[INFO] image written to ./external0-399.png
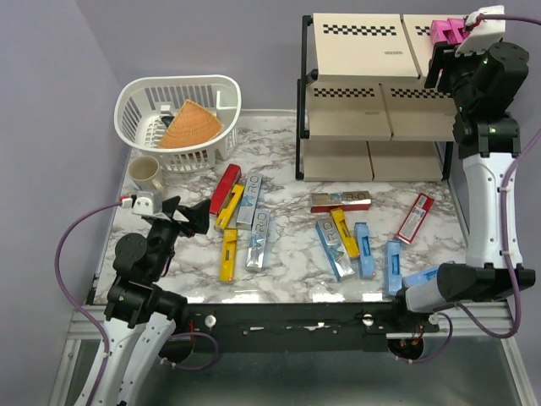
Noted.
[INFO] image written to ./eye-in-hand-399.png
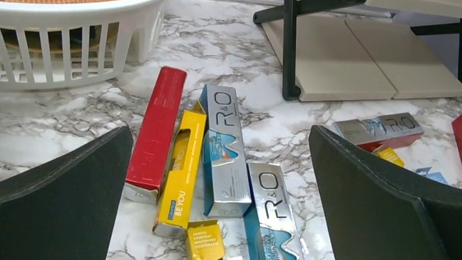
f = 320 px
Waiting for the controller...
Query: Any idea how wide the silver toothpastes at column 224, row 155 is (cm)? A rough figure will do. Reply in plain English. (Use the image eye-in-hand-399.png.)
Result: That'd be about 5 cm.
